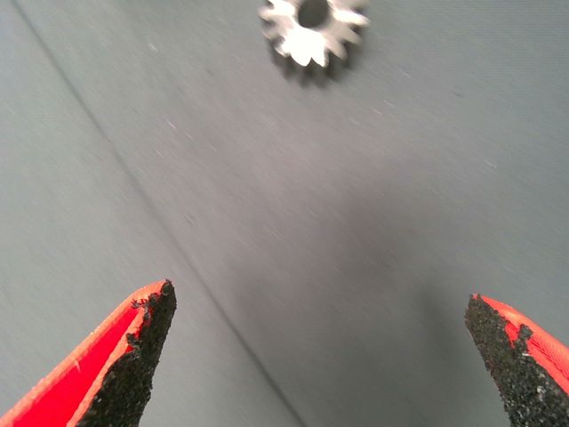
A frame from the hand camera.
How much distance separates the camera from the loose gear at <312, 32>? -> Its depth is about 135 millimeters.
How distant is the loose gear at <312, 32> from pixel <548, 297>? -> The distance is about 154 millimeters.
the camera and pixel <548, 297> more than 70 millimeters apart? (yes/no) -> yes
